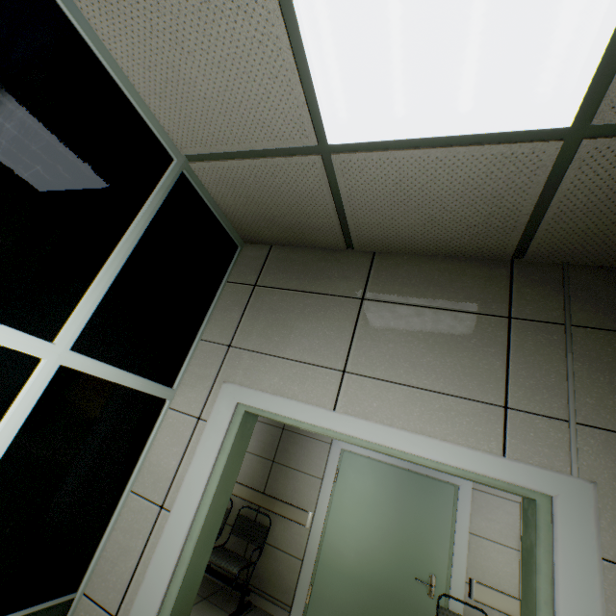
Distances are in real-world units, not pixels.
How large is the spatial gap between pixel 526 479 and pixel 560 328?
770 mm

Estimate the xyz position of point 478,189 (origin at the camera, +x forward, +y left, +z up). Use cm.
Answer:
(147, -82, 57)

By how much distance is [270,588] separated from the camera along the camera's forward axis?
4016 millimetres

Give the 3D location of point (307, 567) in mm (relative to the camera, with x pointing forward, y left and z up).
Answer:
(3986, 6, -3357)

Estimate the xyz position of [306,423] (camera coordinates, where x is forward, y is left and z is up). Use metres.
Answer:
(1.71, 0.01, -0.64)

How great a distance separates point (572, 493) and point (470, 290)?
1.03 meters

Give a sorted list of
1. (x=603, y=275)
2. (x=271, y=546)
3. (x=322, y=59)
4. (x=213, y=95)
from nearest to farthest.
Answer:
(x=322, y=59) < (x=213, y=95) < (x=603, y=275) < (x=271, y=546)

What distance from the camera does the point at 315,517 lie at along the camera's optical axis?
13.8 feet

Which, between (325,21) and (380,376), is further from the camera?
(380,376)

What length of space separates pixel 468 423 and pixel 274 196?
5.44 feet

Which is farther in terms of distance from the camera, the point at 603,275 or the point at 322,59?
the point at 603,275

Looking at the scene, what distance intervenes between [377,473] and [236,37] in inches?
185

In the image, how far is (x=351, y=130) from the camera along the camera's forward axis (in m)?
1.39

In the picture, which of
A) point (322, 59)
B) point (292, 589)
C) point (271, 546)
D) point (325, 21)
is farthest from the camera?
point (271, 546)

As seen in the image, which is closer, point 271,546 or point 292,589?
point 292,589

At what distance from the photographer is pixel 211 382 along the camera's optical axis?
6.59ft

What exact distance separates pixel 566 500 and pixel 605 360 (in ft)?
2.21

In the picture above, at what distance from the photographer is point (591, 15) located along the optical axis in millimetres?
878

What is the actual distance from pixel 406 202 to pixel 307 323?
93 centimetres

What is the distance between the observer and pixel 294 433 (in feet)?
15.9

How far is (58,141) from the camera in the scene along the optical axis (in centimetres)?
129

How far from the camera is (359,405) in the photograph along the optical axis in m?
1.68

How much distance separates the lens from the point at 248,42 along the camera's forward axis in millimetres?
1197
